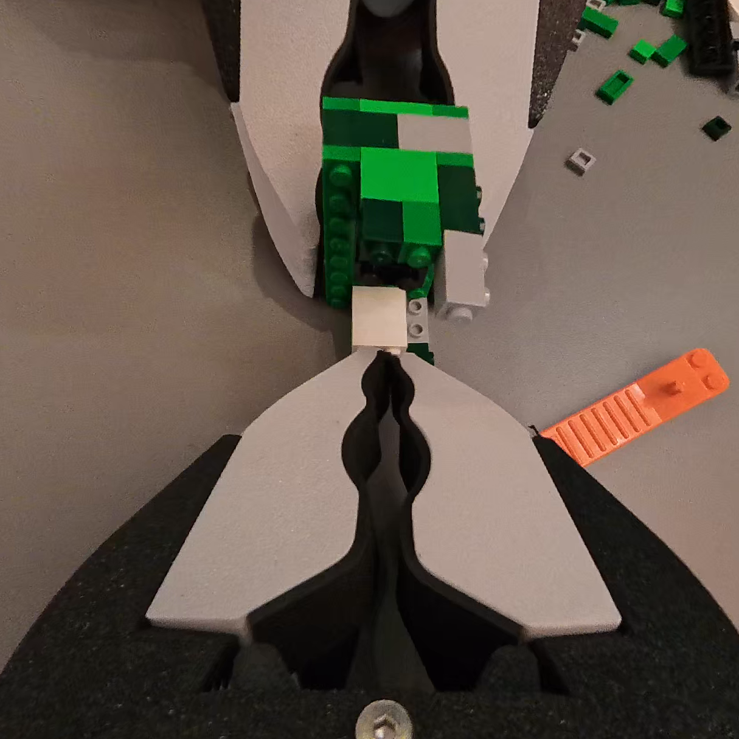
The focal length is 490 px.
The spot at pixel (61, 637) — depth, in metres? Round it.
Roughly 0.06 m
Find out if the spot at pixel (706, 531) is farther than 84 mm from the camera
Yes
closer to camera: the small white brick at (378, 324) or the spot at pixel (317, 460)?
The spot at pixel (317, 460)
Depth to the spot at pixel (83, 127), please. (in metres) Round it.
Roughly 0.18 m
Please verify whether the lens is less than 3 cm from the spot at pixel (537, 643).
No
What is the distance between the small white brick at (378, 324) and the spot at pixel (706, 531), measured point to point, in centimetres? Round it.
Roughly 12 cm
